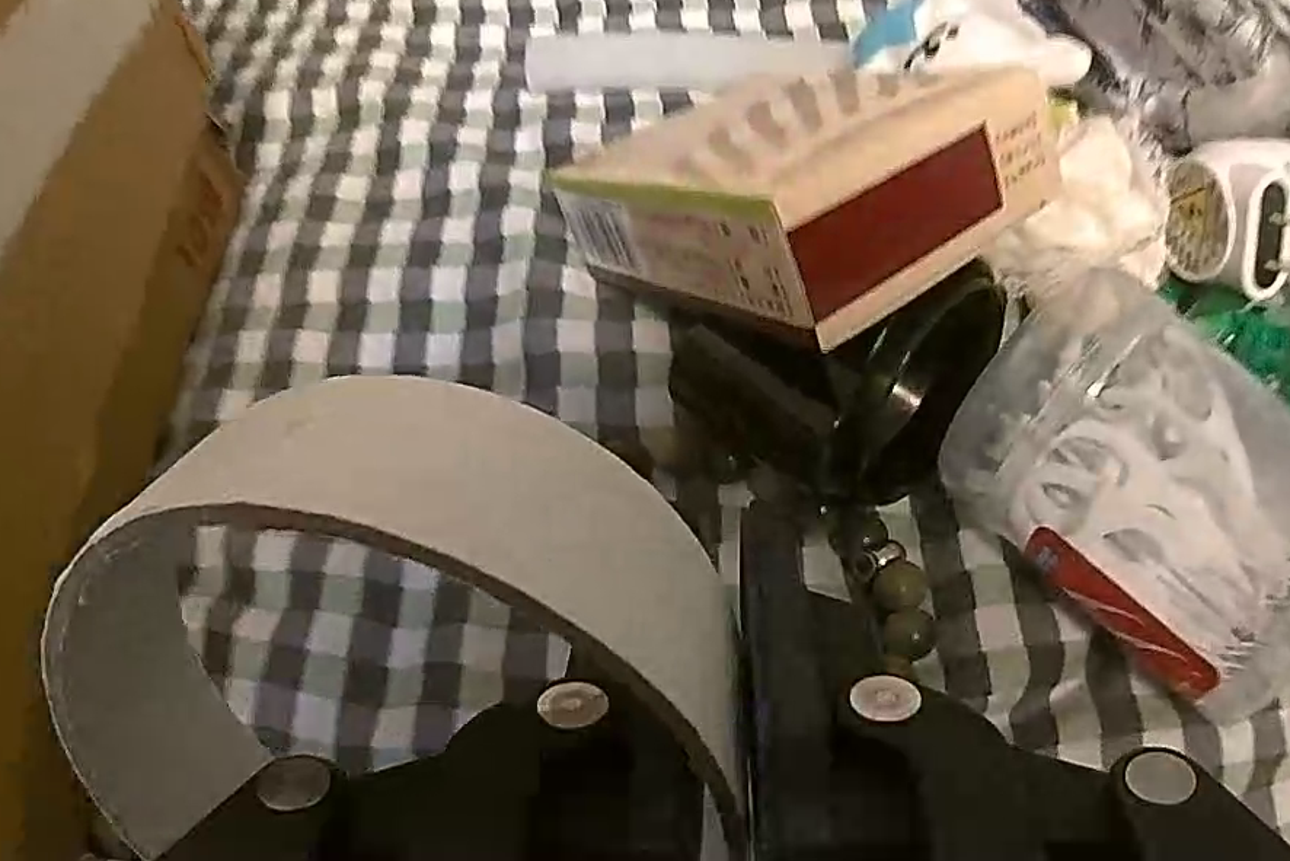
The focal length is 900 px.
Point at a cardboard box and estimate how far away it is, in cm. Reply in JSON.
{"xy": [800, 206], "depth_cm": 15.1}
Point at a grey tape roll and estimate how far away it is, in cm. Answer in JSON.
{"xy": [468, 482], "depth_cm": 8.1}
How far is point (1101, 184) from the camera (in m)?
0.22
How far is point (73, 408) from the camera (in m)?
0.15
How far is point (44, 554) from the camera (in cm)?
13.8
